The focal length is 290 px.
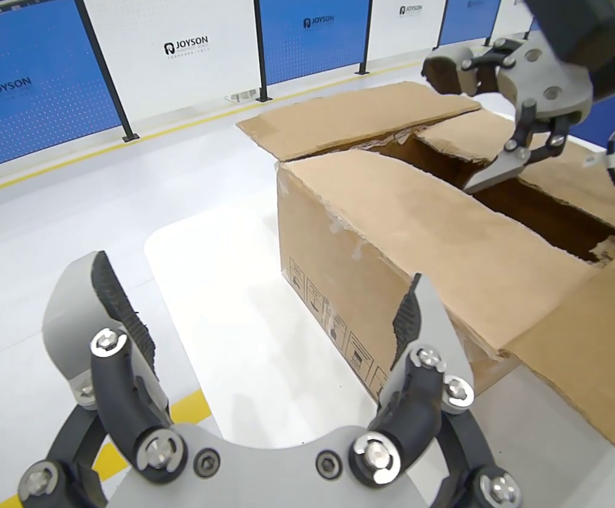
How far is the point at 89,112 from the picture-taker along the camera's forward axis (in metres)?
2.078

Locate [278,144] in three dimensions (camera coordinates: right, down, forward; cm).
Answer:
(-3.1, -11.9, 31.6)

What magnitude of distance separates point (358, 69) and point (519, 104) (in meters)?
4.019

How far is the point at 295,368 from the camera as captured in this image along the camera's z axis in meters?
0.304

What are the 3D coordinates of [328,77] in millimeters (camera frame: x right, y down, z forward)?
(245, -2077, 3467)

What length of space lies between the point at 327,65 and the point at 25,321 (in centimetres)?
355.7

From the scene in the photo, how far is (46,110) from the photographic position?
6.204 ft

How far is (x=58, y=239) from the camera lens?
1.436m

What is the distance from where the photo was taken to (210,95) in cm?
262.3

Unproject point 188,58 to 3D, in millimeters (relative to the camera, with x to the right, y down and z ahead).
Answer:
(-1007, -1685, 2354)

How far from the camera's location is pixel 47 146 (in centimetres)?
200.2

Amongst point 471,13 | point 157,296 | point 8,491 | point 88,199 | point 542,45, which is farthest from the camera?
point 471,13

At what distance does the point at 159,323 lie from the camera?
3.541 ft

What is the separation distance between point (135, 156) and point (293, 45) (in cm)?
194.7

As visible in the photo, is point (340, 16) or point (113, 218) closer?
point (113, 218)

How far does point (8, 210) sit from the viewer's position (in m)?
1.614

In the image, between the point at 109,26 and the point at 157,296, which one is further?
the point at 109,26

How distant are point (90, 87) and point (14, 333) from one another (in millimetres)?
1968

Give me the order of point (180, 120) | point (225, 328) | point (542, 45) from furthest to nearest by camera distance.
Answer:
1. point (180, 120)
2. point (225, 328)
3. point (542, 45)

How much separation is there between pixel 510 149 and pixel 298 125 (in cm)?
20.8

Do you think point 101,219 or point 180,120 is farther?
point 180,120

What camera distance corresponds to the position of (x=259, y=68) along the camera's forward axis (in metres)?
2.790

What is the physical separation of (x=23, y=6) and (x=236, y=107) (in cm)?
175.4
